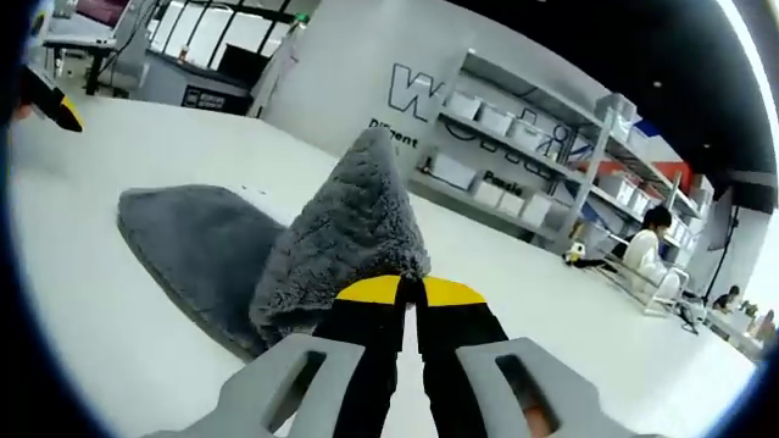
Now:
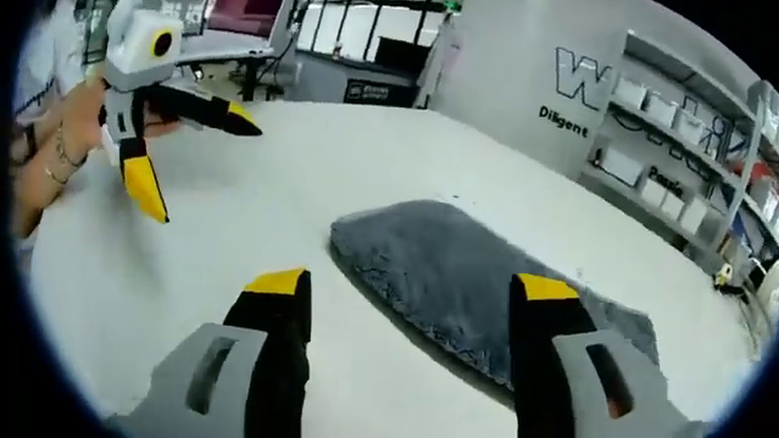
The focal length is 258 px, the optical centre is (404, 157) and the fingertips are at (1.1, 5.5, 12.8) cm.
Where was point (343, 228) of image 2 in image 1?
[128, 197]
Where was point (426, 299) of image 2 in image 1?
[179, 261]
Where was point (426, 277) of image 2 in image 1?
[185, 243]
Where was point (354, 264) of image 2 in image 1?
[129, 226]
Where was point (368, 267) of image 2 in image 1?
[138, 230]
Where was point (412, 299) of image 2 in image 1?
[168, 259]
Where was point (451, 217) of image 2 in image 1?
[229, 200]
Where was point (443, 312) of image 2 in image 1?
[192, 274]
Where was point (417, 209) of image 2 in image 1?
[201, 191]
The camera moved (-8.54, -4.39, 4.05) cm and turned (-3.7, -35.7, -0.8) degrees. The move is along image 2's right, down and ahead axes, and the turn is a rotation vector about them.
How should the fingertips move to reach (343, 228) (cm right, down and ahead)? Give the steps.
Same point in image 1: (128, 197)
Lens distortion: too large to triangulate
Depth ≈ 23.7 cm
Right of the camera ≈ -5.8 cm
Down from the camera ≈ 6.8 cm
From the fingertips = (right, down, depth) − fingertips = (-5.8, 6.8, 23.7) − (1.1, 5.5, 12.8) = (-6.9, 1.3, 10.9) cm
Is that point where the fingertips would close? no
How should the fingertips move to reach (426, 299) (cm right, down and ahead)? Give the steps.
Same point in image 1: (179, 261)
Lens distortion: too large to triangulate
Depth ≈ 18.6 cm
Right of the camera ≈ 1.8 cm
Down from the camera ≈ 11.5 cm
From the fingertips = (right, down, depth) − fingertips = (1.8, 11.5, 18.6) − (1.1, 5.5, 12.8) = (0.7, 6.0, 5.8) cm
Is that point where the fingertips would close? no
